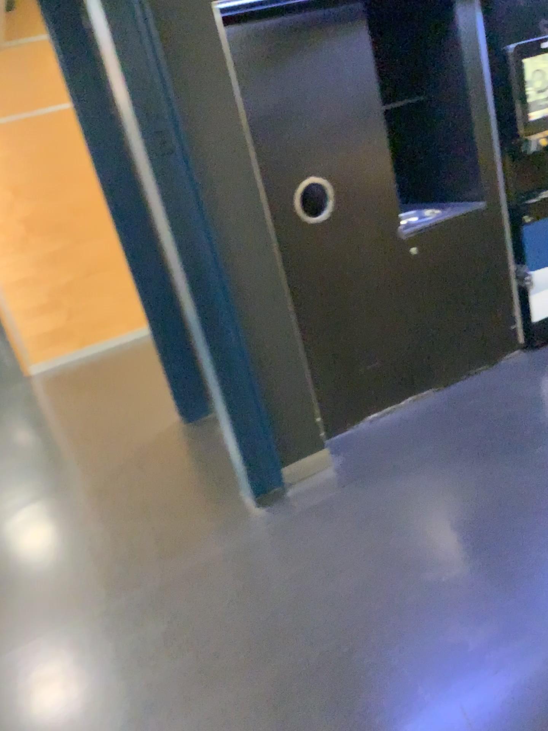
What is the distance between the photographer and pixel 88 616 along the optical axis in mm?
2174

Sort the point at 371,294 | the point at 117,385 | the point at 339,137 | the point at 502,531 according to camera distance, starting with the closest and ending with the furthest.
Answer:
the point at 502,531 < the point at 339,137 < the point at 371,294 < the point at 117,385

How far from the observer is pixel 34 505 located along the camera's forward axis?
10.2 feet

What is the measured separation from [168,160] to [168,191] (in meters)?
0.11

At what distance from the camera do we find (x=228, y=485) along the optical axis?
9.19ft

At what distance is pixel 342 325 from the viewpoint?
286 centimetres

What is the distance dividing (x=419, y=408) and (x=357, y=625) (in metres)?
1.37

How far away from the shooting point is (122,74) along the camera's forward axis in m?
2.09

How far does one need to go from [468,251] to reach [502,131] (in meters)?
0.60

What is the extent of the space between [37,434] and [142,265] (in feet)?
4.98

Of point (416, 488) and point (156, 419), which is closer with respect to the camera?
point (416, 488)

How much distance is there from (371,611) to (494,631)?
1.17ft

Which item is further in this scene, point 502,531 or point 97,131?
point 97,131

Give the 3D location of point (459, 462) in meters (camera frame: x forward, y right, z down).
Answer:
(2.48, 0.76, 0.43)

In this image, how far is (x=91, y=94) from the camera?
2965mm

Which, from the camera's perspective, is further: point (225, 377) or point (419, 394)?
point (419, 394)

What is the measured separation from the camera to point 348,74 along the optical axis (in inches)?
102

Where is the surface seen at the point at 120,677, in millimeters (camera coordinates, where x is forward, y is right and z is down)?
(1877, -468, 978)

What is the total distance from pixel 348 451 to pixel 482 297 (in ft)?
3.67

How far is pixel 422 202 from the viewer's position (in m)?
3.26

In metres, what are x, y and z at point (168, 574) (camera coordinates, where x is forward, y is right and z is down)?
(2.29, -0.39, 0.81)

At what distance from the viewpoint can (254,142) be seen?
98.0 inches

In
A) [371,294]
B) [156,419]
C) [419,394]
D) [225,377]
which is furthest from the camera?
[156,419]
